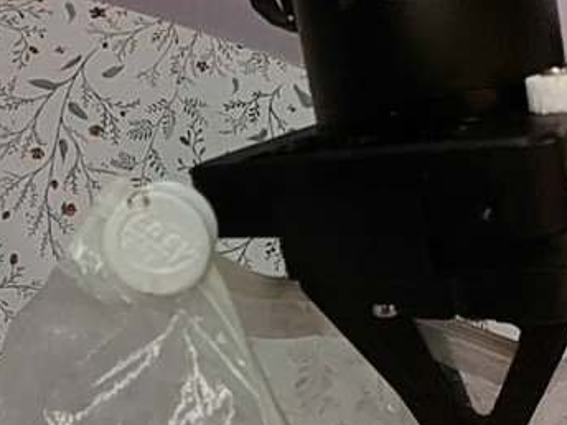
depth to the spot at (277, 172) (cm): 8.7
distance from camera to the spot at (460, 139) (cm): 7.3
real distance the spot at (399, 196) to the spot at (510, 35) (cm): 4.1
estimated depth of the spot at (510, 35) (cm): 9.2
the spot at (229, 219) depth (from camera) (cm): 9.7
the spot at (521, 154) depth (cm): 6.7
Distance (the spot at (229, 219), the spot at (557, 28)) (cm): 7.4
